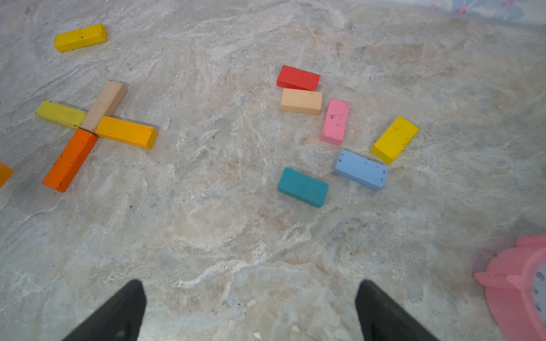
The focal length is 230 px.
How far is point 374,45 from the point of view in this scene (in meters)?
0.397

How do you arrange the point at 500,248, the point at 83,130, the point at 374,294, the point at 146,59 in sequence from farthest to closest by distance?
the point at 146,59 → the point at 83,130 → the point at 500,248 → the point at 374,294

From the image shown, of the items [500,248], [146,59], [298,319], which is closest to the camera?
[298,319]

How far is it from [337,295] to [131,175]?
31.0cm

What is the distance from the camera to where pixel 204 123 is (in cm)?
34.2

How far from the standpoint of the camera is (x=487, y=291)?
0.273m

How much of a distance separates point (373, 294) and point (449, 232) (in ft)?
0.899

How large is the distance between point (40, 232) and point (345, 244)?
407mm

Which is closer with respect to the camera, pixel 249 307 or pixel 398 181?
pixel 249 307

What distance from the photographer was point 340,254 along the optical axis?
28.6 centimetres

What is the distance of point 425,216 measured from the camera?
0.303 meters

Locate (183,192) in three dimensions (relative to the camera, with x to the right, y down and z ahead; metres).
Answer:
(-0.126, 0.028, 0.306)

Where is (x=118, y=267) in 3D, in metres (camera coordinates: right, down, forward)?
(-0.196, 0.115, 0.273)

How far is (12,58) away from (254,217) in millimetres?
551

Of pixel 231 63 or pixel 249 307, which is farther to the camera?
pixel 231 63

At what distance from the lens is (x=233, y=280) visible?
0.893 ft

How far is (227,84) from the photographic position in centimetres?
36.6

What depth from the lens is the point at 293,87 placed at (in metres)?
0.355

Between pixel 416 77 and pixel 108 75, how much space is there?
1.697 ft

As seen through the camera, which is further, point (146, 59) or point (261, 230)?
point (146, 59)

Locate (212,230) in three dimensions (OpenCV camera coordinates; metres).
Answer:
(-0.080, 0.072, 0.290)

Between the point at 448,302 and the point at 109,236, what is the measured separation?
1.355 feet

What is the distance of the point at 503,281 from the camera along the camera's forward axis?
25.2 cm
